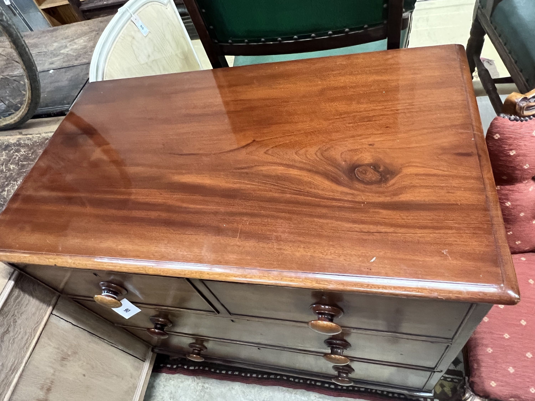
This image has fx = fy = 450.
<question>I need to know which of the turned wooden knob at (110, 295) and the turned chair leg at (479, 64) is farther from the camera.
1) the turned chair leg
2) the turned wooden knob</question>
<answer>1</answer>
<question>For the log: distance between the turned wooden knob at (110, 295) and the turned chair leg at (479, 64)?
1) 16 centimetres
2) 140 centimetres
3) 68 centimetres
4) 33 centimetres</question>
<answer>2</answer>
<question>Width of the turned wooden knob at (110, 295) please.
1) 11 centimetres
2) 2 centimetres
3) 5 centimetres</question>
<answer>3</answer>
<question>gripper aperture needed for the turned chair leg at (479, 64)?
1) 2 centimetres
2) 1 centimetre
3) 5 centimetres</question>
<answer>3</answer>
